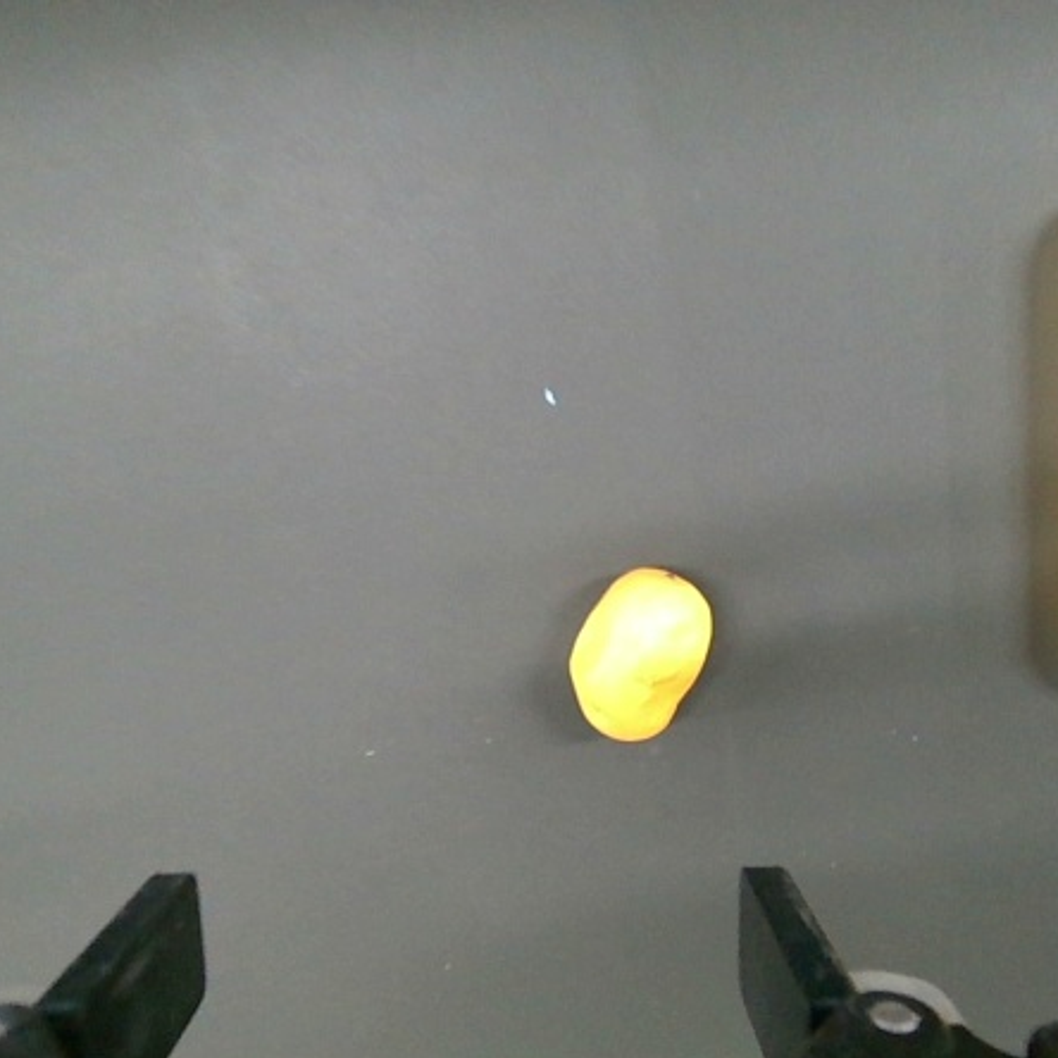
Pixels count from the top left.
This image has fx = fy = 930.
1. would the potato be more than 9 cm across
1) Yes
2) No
2
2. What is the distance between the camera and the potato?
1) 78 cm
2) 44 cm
2
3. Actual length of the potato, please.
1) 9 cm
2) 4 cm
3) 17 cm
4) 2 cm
1
